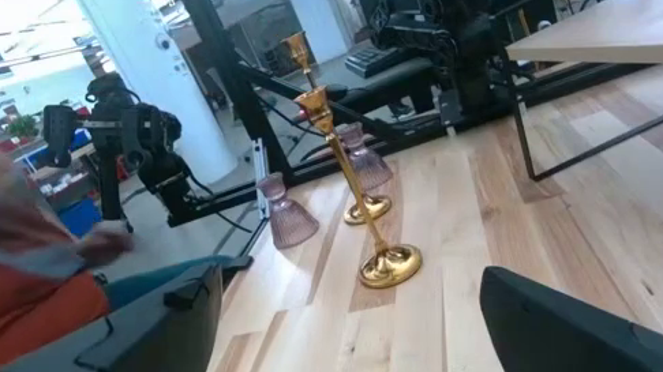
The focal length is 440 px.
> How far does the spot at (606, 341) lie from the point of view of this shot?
2.7 inches
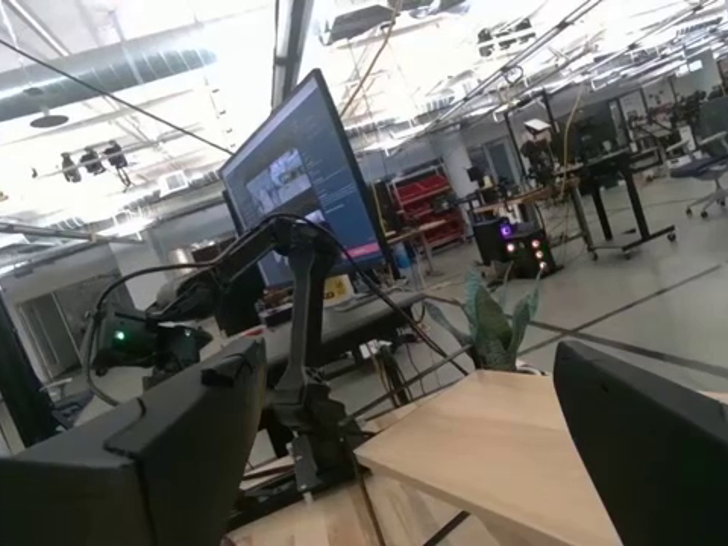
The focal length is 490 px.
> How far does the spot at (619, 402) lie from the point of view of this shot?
3.3 inches
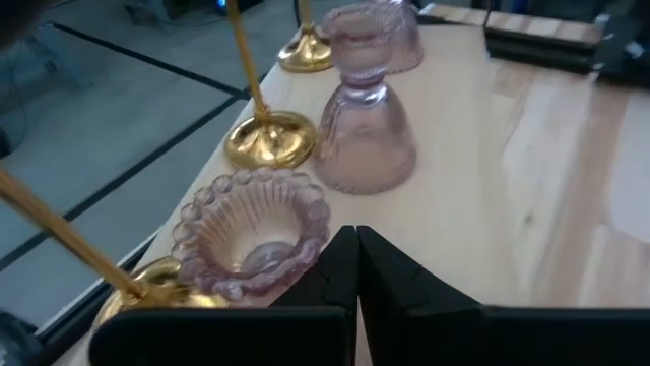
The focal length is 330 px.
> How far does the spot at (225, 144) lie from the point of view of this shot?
9.9 inches
